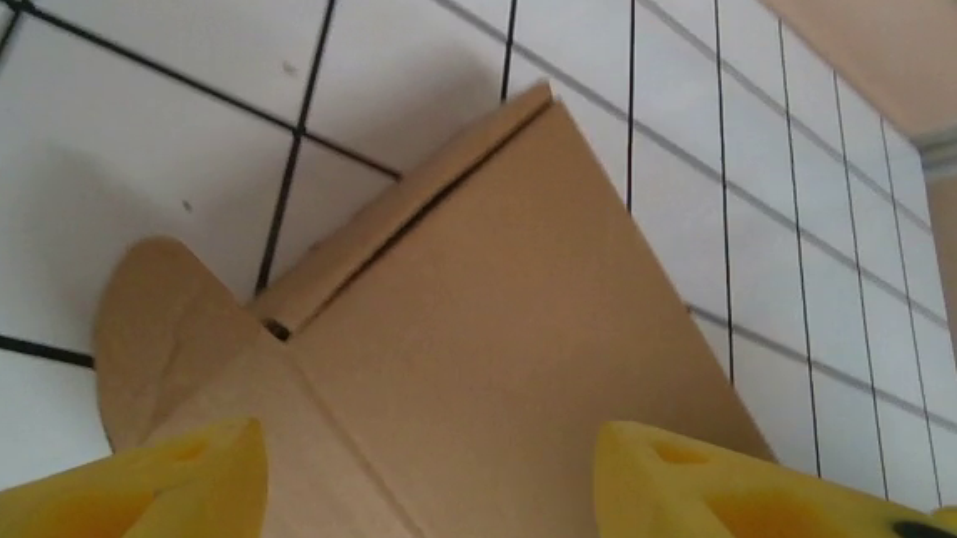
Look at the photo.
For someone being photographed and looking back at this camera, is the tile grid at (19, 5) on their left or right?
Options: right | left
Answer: right
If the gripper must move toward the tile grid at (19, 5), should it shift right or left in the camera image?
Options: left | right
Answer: left
